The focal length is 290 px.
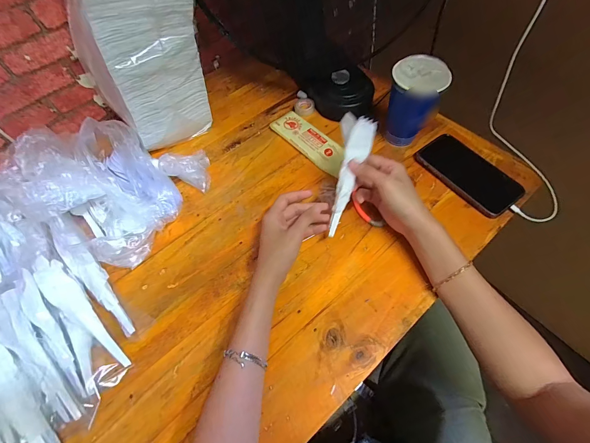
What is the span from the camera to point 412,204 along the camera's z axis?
0.354 metres

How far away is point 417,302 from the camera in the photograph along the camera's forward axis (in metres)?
0.369

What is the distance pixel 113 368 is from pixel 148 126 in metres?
0.340

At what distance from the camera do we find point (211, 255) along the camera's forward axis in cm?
41.0

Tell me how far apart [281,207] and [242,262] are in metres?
0.095

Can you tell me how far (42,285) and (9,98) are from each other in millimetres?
295

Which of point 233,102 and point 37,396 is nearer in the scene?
point 37,396

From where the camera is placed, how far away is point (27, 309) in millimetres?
339

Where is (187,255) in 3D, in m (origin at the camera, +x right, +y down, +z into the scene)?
(-0.152, 0.047, 0.414)

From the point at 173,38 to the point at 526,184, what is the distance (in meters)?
0.559

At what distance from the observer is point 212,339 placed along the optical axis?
14.09 inches

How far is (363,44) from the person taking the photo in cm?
53.6

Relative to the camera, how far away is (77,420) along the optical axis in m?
0.315

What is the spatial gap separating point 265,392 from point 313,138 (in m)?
0.380

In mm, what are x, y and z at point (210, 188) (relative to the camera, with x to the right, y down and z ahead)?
(-135, -52, 467)

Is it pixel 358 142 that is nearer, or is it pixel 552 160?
pixel 358 142

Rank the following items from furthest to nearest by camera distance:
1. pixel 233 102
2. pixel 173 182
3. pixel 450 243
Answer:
pixel 233 102
pixel 173 182
pixel 450 243

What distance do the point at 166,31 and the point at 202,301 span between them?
0.360 m

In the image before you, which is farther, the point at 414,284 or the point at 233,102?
the point at 233,102

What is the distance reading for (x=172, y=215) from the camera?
43.3cm

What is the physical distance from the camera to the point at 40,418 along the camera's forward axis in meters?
0.309

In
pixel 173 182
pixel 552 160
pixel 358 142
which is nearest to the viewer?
pixel 358 142

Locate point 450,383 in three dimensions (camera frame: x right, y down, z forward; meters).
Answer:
(0.260, 0.270, 0.488)
